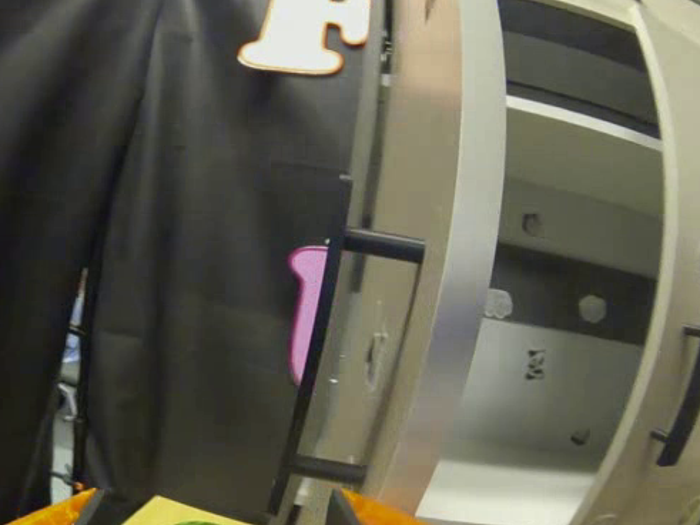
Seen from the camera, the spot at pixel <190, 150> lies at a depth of 748 mm.
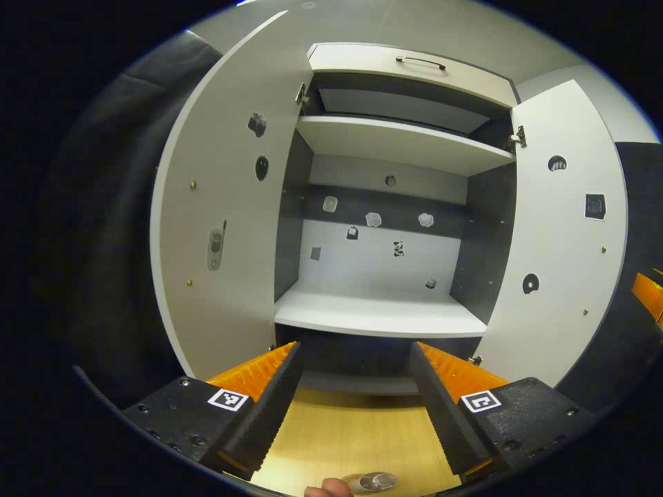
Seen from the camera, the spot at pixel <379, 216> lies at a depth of 609 mm.
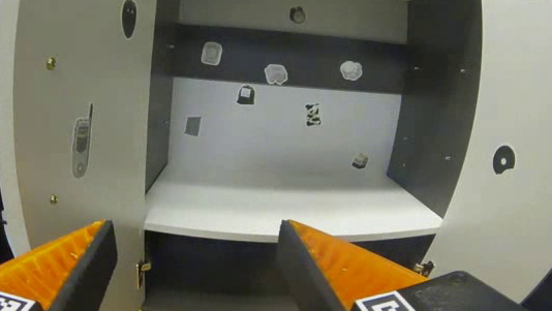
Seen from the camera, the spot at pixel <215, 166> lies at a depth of 677 mm.
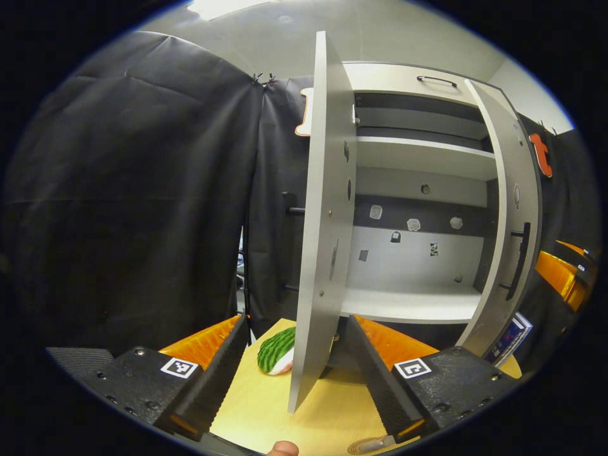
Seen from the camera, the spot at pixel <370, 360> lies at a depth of 81 mm.
